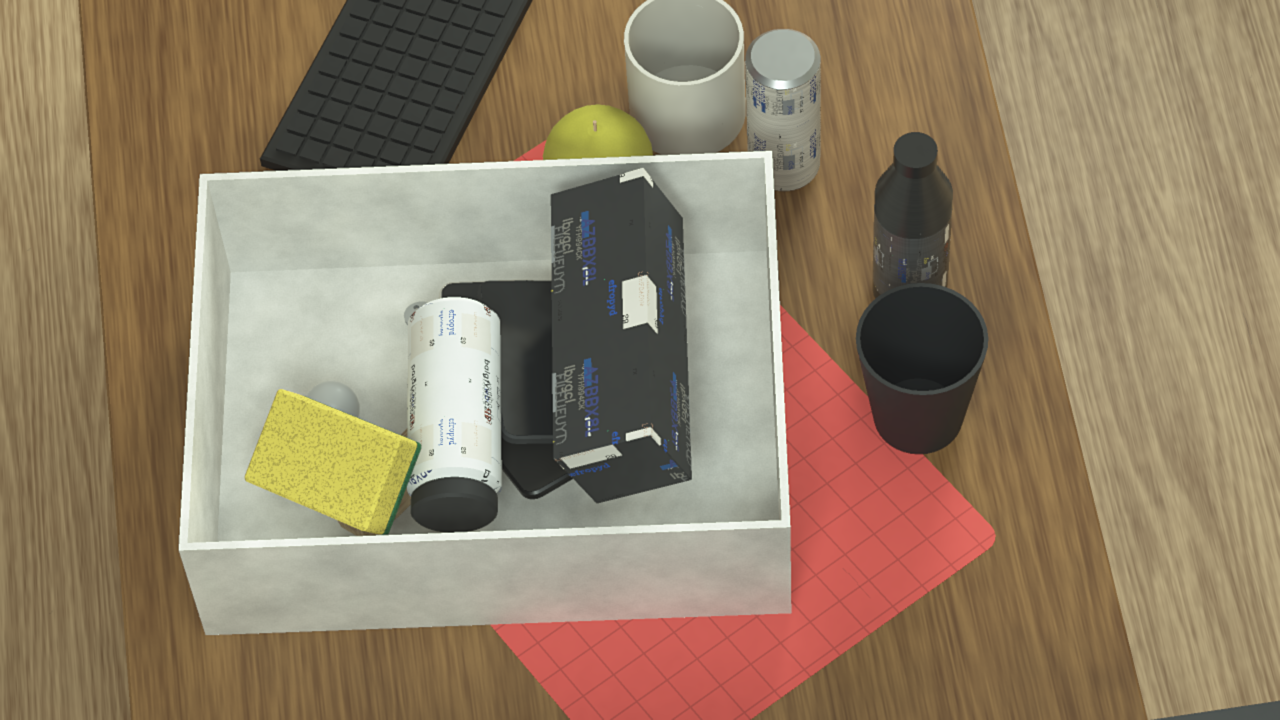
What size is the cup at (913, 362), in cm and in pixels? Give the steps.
Actual size ~ 11.7 cm
Opposite edges: (887, 442), (939, 285)
Apparent size = sqrt((939 - 887)**2 + (442 - 285)**2) = 165 px
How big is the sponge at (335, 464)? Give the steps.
Actual size ~ 10.7 cm
Opposite edges: (261, 434), (404, 492)
Apparent size = sqrt((404 - 261)**2 + (492 - 434)**2) = 154 px
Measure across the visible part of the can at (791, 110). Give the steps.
Actual size ~ 5.1 cm
Opposite edges: (747, 110), (819, 110)
Apparent size = 819 - 747 = 72 px
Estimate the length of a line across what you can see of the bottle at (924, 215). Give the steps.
Actual size ~ 5.4 cm
Opposite edges: (874, 214), (951, 217)
Apparent size = sqrt((951 - 874)**2 + (217 - 214)**2) = 77 px
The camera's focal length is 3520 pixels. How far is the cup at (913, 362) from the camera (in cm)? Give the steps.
Distance from the camera = focal length * actual size / apparent size = 3520 * 11.7 / 165 = 249.6 cm
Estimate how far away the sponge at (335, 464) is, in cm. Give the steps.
Distance from the camera = focal length * actual size / apparent size = 3520 * 10.7 / 154 = 244.6 cm
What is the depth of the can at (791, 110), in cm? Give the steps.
Distance from the camera = focal length * actual size / apparent size = 3520 * 5.1 / 72 = 249.3 cm
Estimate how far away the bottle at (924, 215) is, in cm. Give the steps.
Distance from the camera = focal length * actual size / apparent size = 3520 * 5.4 / 77 = 246.9 cm
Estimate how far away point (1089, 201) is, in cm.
335.2
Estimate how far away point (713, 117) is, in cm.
256.4
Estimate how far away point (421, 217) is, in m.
2.50
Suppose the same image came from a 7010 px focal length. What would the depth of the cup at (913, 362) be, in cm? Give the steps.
Distance from the camera = focal length * actual size / apparent size = 7010 * 11.7 / 165 = 497.1 cm
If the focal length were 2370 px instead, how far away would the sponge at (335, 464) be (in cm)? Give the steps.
Distance from the camera = focal length * actual size / apparent size = 2370 * 10.7 / 154 = 164.7 cm
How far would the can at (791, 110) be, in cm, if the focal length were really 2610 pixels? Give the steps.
Distance from the camera = focal length * actual size / apparent size = 2610 * 5.1 / 72 = 184.9 cm
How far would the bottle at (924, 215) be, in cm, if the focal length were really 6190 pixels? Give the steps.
Distance from the camera = focal length * actual size / apparent size = 6190 * 5.4 / 77 = 434.1 cm
